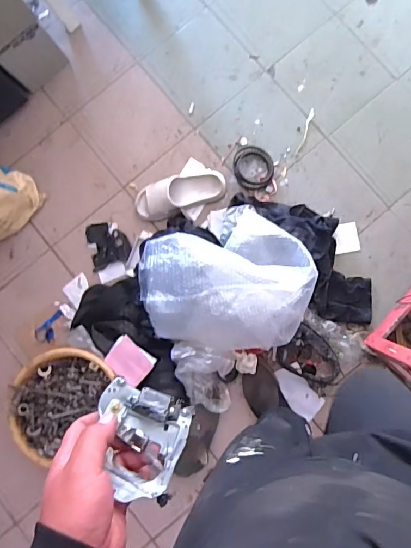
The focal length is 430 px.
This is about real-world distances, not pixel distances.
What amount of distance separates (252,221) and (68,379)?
716 millimetres

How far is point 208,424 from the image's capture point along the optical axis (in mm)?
1320

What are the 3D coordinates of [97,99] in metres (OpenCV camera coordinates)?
(-0.349, -0.582, 1.448)

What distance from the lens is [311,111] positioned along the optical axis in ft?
4.41

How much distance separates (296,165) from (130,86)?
2.006ft

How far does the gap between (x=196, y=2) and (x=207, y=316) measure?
104.1 cm

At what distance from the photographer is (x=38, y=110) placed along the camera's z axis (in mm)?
1457

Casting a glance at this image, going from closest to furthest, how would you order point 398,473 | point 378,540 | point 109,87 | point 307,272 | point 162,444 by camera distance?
point 378,540
point 162,444
point 398,473
point 307,272
point 109,87

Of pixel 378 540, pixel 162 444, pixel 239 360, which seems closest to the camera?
pixel 378 540

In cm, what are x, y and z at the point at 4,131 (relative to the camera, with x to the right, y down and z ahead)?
(-64.7, -47.2, 146.3)

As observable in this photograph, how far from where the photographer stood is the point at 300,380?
132.2 cm

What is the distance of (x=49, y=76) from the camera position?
4.763 feet

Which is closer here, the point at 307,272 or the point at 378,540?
the point at 378,540

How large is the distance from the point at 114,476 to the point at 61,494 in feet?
0.22

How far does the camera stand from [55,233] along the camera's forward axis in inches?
56.99

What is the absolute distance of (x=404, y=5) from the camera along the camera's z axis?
4.327 ft

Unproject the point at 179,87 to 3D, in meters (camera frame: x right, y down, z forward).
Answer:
(-0.078, -0.619, 1.414)

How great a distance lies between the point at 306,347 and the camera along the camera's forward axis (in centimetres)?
132.2

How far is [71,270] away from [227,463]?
3.013 ft

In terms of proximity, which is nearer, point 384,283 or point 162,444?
point 162,444

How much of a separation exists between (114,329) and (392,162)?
3.283ft

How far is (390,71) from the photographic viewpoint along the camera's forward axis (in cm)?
132.0

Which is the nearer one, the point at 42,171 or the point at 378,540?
the point at 378,540
